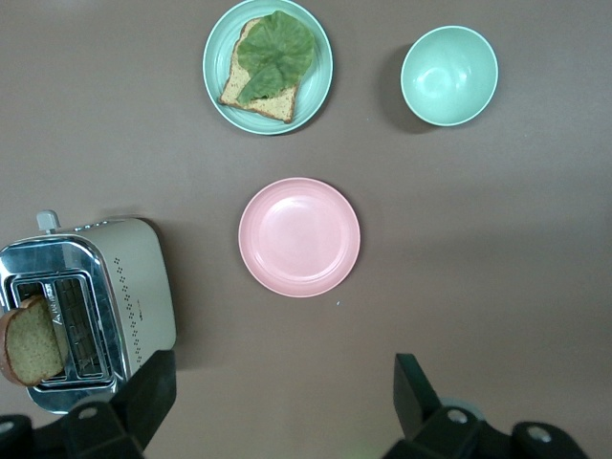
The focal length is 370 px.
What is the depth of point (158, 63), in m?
0.591
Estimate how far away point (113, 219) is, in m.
0.635
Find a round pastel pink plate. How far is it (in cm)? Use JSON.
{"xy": [298, 233], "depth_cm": 62.3}
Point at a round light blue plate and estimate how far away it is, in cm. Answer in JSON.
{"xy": [316, 85], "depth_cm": 57.3}
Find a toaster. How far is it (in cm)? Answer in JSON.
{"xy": [98, 273], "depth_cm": 47.1}
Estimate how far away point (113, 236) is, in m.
0.520
